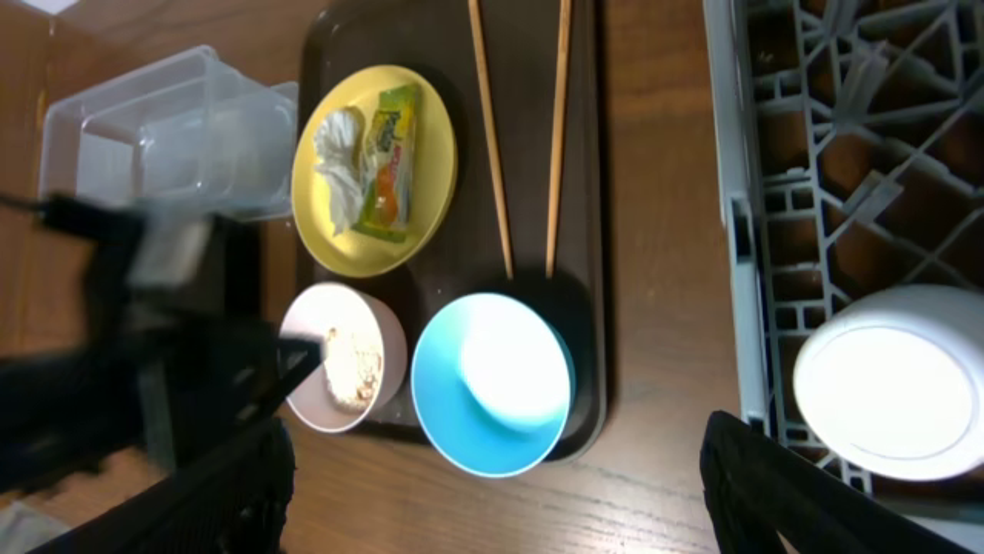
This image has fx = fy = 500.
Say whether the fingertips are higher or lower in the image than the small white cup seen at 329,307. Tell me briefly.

The fingertips are lower in the image.

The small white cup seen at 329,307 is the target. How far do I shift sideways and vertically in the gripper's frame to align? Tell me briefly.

You'd move 13.9 centimeters left and 13.3 centimeters down.

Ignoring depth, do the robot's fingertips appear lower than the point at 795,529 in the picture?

No.

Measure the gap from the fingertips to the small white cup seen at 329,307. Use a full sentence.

Distance from the claw tips to the small white cup seen at 329,307 is estimated at 36.4 centimeters.

